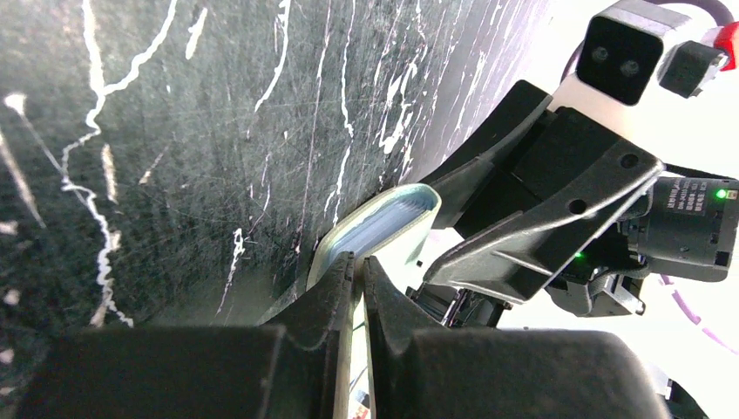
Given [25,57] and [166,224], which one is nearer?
[25,57]

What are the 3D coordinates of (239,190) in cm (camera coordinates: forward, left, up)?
(8.4, 2.8, 0.5)

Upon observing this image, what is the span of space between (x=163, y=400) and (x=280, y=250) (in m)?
0.09

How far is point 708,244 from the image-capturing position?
0.657 ft

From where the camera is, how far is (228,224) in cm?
8.7

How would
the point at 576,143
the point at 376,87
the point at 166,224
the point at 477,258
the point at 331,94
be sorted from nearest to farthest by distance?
the point at 166,224
the point at 331,94
the point at 376,87
the point at 477,258
the point at 576,143

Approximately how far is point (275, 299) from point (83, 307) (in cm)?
7.5

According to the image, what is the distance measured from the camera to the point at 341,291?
100 mm

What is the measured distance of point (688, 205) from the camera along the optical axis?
20.5 cm

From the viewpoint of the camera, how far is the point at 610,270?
0.748ft

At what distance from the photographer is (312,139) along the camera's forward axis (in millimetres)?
102

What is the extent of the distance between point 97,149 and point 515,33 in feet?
1.15

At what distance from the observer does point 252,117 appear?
0.08 metres

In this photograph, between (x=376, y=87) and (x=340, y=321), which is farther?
(x=376, y=87)

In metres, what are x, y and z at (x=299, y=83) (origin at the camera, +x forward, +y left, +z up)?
(0.085, 0.014, 0.029)

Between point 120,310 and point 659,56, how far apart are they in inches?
9.48

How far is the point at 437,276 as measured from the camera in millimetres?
179

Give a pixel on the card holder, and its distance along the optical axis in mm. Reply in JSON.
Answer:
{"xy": [384, 223], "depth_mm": 170}
